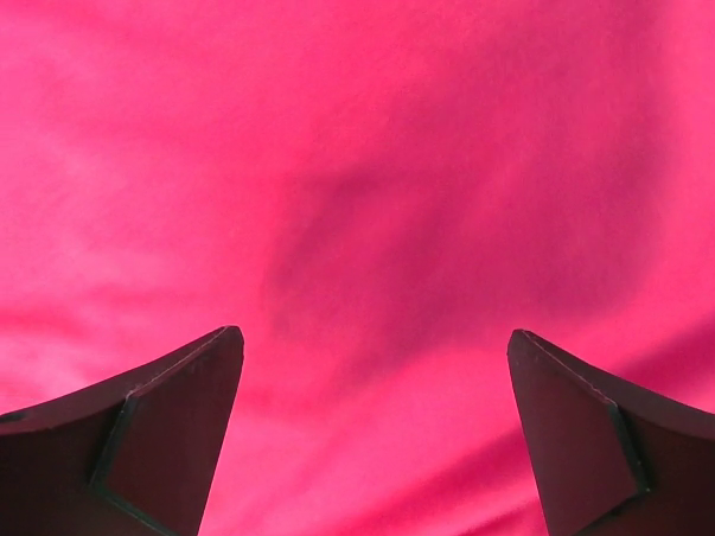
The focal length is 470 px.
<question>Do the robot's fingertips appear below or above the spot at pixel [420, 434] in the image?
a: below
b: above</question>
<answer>b</answer>
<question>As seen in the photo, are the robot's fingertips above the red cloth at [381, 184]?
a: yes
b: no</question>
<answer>b</answer>
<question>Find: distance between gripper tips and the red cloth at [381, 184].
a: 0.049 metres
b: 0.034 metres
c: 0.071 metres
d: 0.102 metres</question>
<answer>a</answer>
